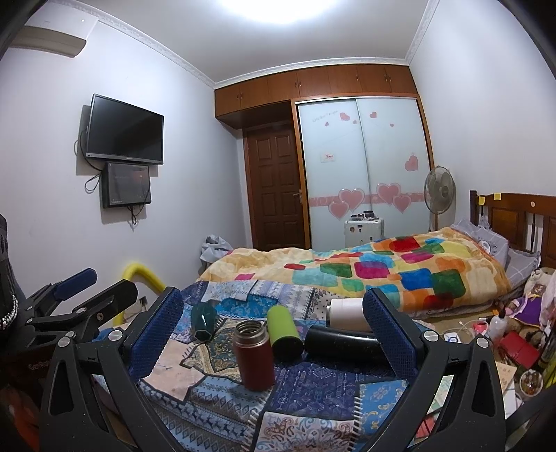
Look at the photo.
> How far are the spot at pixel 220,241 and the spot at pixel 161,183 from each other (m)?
0.83
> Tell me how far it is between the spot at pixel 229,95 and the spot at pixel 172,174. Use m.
1.43
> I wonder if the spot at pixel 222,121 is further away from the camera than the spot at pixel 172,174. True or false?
True
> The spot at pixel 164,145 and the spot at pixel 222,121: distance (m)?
1.27
